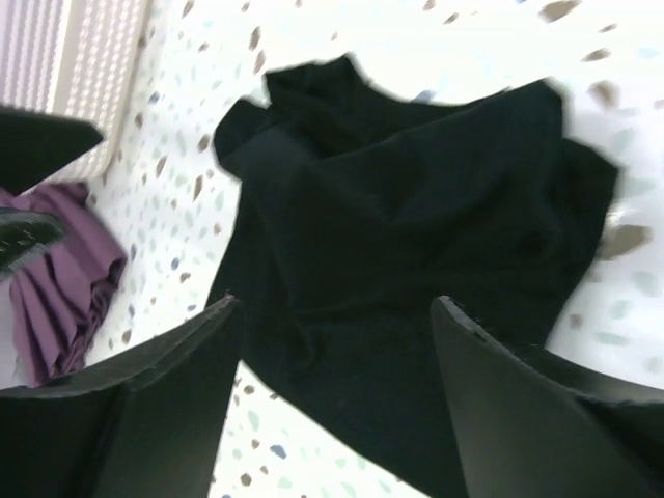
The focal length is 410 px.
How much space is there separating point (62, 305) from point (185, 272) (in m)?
0.229

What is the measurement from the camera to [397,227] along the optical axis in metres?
0.197

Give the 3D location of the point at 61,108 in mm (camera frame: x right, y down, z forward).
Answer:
(-300, -159, 435)

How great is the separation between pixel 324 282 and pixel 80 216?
16.71 inches

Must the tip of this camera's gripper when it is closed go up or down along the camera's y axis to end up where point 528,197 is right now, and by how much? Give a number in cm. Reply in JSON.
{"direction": "up", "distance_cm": 4.3}

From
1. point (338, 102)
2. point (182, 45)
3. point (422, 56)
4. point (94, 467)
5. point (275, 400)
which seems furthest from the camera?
point (182, 45)

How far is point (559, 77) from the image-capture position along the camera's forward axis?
227 millimetres

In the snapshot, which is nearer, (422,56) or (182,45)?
(422,56)

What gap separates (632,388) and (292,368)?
0.237 meters

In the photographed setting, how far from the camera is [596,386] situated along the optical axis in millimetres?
71

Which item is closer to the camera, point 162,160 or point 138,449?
point 138,449

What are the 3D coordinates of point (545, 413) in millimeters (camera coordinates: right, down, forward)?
(35, 27, 69)

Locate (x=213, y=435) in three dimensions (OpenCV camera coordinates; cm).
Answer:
(-3.6, 5.1, 11.5)

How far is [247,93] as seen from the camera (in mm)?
372

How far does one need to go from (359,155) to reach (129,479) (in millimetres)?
170

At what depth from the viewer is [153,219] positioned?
1.543 feet

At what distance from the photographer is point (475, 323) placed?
4.43 inches

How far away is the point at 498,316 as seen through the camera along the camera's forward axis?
22.0cm

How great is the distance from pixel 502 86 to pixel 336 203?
130 millimetres

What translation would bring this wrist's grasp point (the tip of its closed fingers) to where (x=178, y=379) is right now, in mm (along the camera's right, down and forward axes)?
(-35, 10, -59)

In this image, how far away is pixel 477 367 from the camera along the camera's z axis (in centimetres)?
10.4

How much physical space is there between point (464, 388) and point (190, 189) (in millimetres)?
382

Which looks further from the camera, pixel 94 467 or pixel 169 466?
pixel 169 466

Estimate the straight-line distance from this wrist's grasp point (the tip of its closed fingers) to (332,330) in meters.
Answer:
0.129

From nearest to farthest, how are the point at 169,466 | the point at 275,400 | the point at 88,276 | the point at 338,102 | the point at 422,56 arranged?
1. the point at 169,466
2. the point at 422,56
3. the point at 338,102
4. the point at 275,400
5. the point at 88,276

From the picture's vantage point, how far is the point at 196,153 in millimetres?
419

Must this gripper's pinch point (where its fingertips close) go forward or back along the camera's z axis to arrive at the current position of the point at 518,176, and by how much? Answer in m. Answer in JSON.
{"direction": "forward", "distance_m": 0.024}
